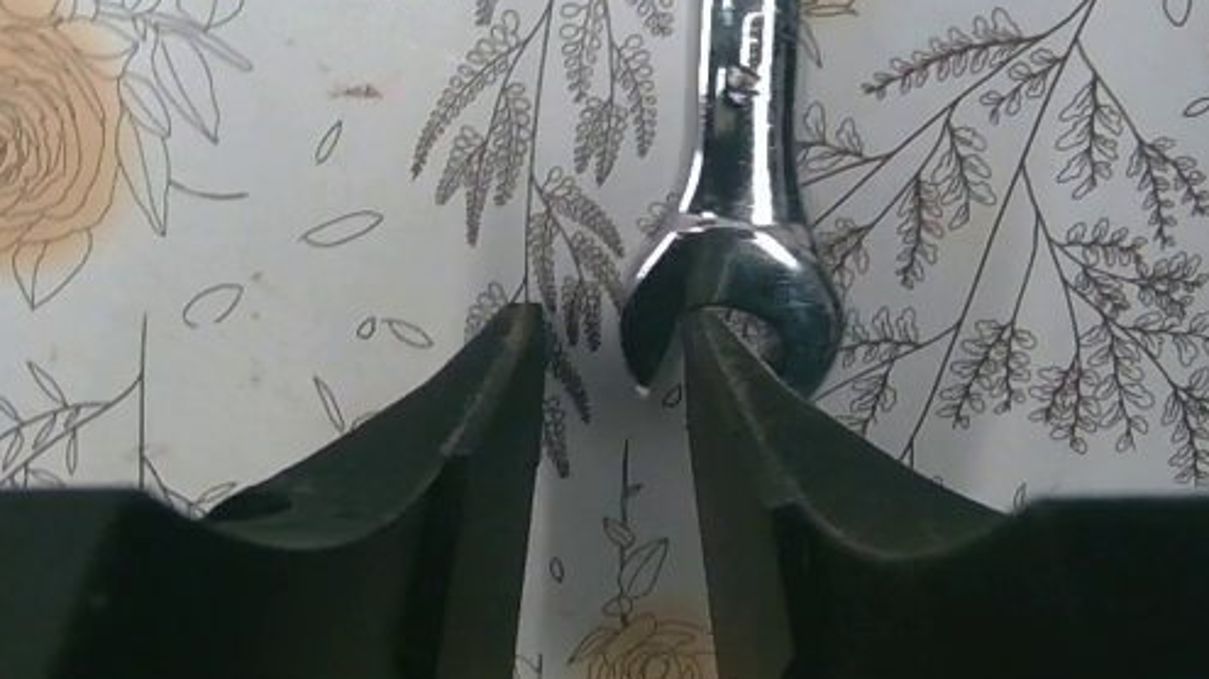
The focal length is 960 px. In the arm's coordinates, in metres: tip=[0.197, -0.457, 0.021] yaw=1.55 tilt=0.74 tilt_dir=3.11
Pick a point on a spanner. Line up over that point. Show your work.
Spanner: at (733, 247)
Where the gripper would land: (611, 326)
Offset right in the picture ≈ 0.019 m
Offset up in the picture ≈ 0.013 m
Picture right, in the arm's axes = (cos(yaw), sin(yaw)) = (cos(1.55), sin(1.55)) = (0.021, 1.000)
Picture up, in the arm's axes = (-sin(yaw), cos(yaw)) = (-1.000, 0.021)
Move = offset right × picture right + offset up × picture up = 0.019 × (0.021, 1.000) + 0.013 × (-1.000, 0.021) = (-0.013, 0.019) m
Target = tip + move = (0.197, -0.457) + (-0.013, 0.019) = (0.184, -0.438) m
Distance to move = √((-0.013)² + 0.019²) = 0.023 m
Lined up to begin with (within 0.02 m)? 0.023 ≥ 0.02, so no
